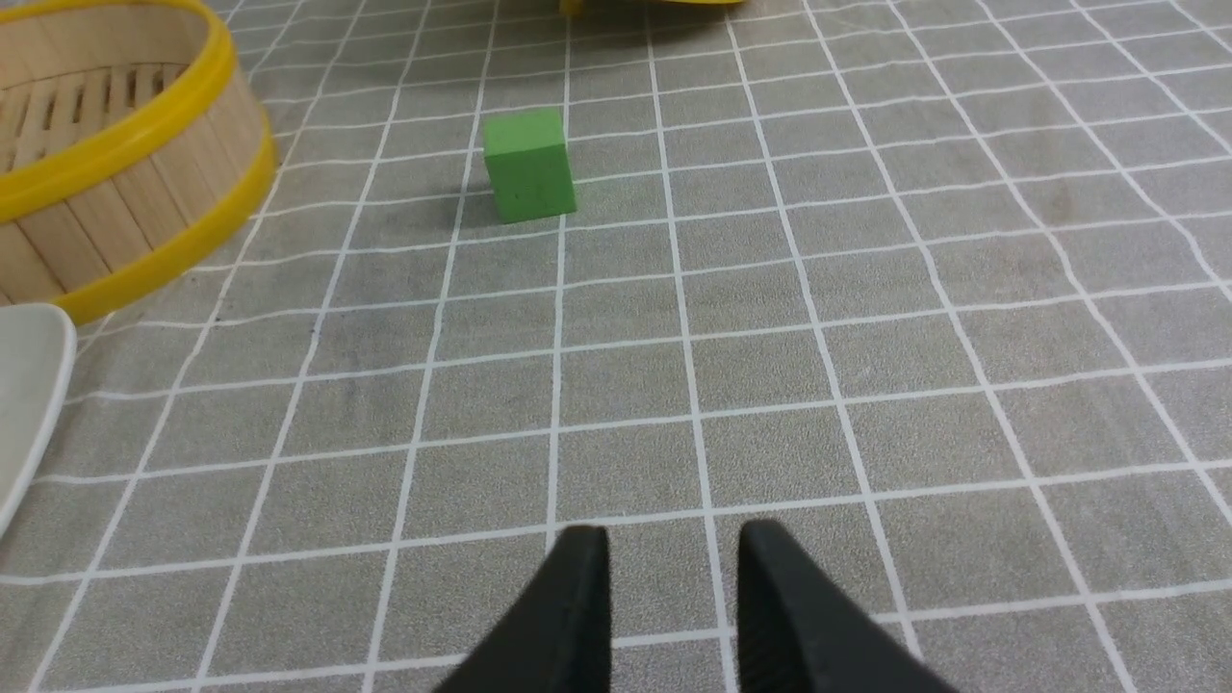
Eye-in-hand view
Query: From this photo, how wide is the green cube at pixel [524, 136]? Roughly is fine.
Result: 4 centimeters.
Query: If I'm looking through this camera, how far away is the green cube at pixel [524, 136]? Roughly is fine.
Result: 39 centimeters.
